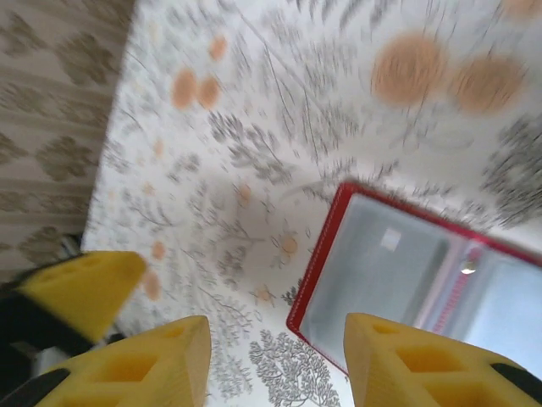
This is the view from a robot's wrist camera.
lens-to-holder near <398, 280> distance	0.179 m.
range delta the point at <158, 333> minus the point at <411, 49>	-0.104 m.
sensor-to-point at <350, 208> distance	0.202 m.
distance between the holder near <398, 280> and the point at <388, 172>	0.060 m.
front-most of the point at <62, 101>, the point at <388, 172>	The point at <388, 172>.
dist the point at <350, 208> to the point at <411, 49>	0.095 m.
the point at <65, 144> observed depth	0.466 m.
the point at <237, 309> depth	0.261 m.
